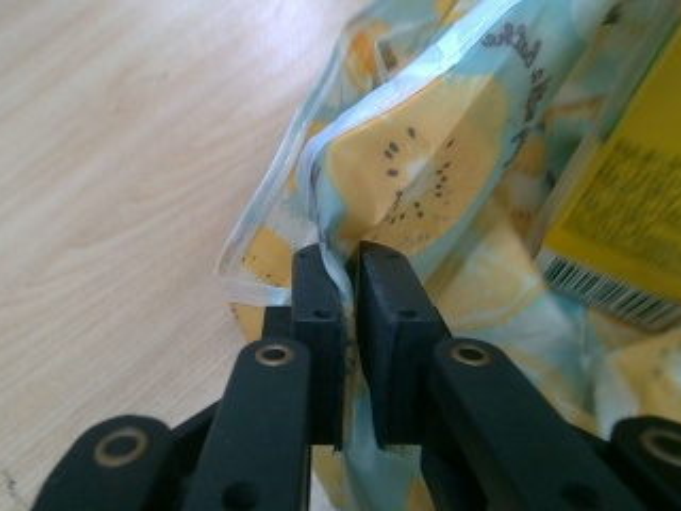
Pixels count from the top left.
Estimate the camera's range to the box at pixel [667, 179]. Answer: Around 10.5 cm.
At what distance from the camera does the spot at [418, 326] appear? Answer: That's 7.7 cm.
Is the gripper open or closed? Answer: It is nearly closed, with the patterned material pinched between its fingers.
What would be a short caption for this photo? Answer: Black gripper pinching a fruit-patterned bag
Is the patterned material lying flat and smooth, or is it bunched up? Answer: It is bunched up and creased.
